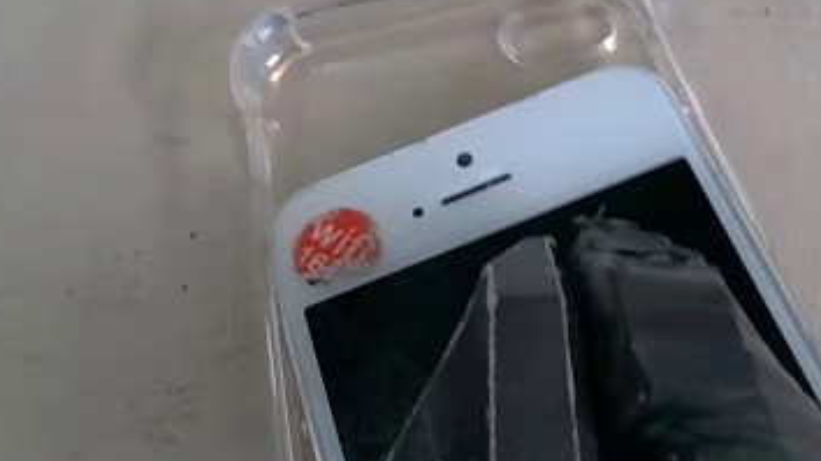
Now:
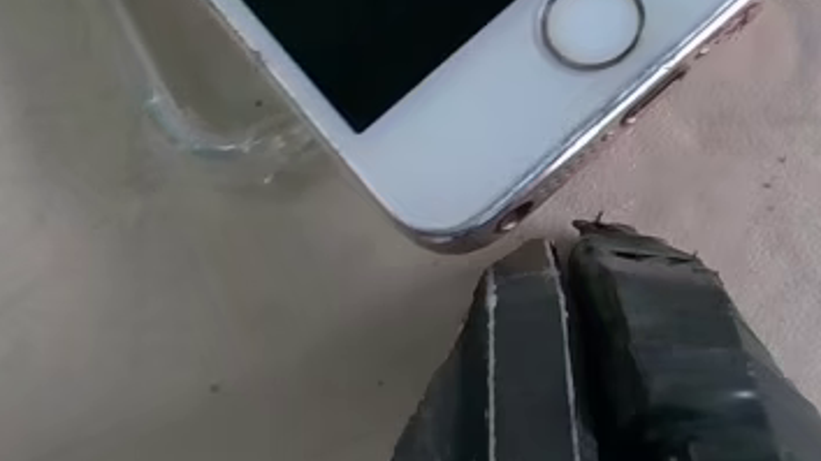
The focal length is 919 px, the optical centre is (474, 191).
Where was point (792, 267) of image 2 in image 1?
out of view
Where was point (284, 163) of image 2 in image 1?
out of view
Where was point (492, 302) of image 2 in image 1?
on the gripper
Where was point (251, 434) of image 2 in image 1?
out of view
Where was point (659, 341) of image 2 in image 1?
on the gripper
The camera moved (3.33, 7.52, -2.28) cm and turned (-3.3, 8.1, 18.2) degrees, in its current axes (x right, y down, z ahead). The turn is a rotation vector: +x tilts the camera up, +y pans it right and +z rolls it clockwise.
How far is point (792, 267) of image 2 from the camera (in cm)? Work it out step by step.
Match in image 1: out of view, so can't triangulate
Estimated depth: about 10.1 cm
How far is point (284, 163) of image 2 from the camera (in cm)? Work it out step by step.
Match in image 1: out of view, so can't triangulate
Estimated depth: about 11.0 cm
